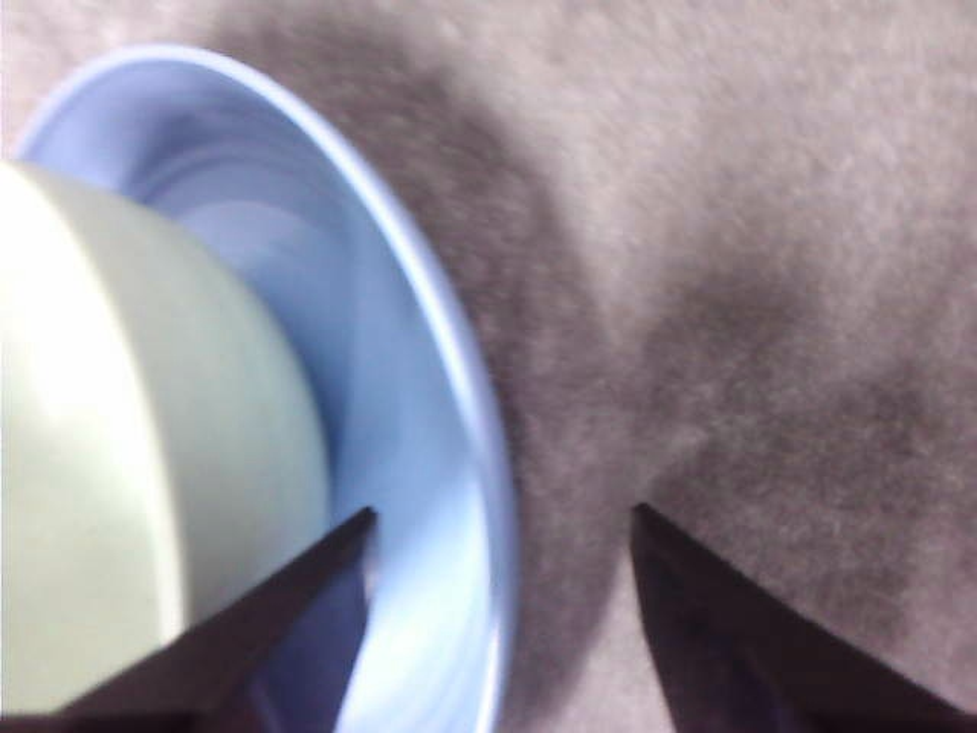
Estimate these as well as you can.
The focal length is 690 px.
In camera coordinates, the bowl located at [124, 460] has a depth of 0.18 meters.
For alignment with the bowl located at [124, 460], the direction of travel is left.
